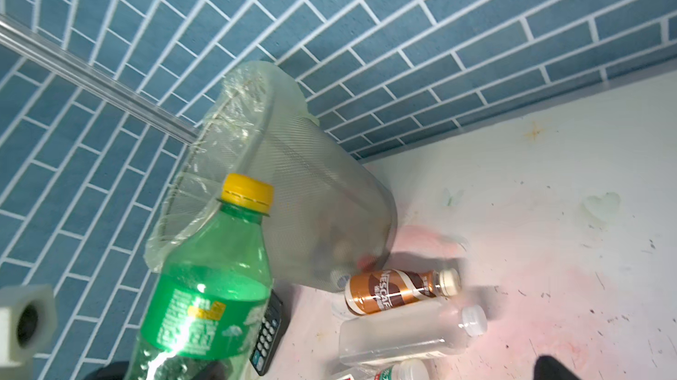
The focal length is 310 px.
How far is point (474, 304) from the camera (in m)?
0.40
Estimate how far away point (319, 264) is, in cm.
46.1
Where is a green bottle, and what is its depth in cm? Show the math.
Position in the image: (204, 317)
Edges: (151, 299), (256, 338)
Size in pixels = sqrt((256 - 151)^2 + (338 - 299)^2) = 112 px
Real size: about 6.0 cm
Depth = focal length * real size / size in pixels = 310 * 6.0 / 112 = 16.6 cm
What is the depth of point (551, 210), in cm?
38.9
